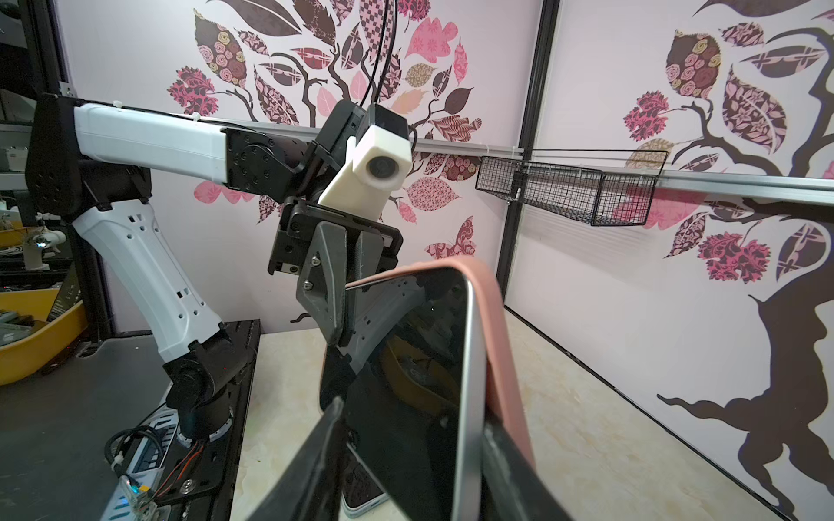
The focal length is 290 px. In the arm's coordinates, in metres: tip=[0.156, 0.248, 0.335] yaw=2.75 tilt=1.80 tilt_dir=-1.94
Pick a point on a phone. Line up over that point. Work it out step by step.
Phone: pixel (420, 360)
Where the gripper would land: (408, 417)
Error right in the image ≈ 0.002 m
Error up in the image ≈ 0.005 m
Image right, in the arm's axes = (cos(yaw), sin(yaw)) = (cos(2.75), sin(2.75)) = (-0.924, 0.382)
Image up, in the arm's axes = (-sin(yaw), cos(yaw)) = (-0.382, -0.924)
Move = error right × image right + error up × image up = 0.002 × (-0.924, 0.382) + 0.005 × (-0.382, -0.924) = (-0.004, -0.004) m
Goal = tip + move = (0.156, 0.248) + (-0.004, -0.004) = (0.152, 0.244) m
Length of the move = √((-0.004)² + (-0.004)²) = 0.006 m
Lined up before moving (within 0.02 m)? 0.006 < 0.02, so yes
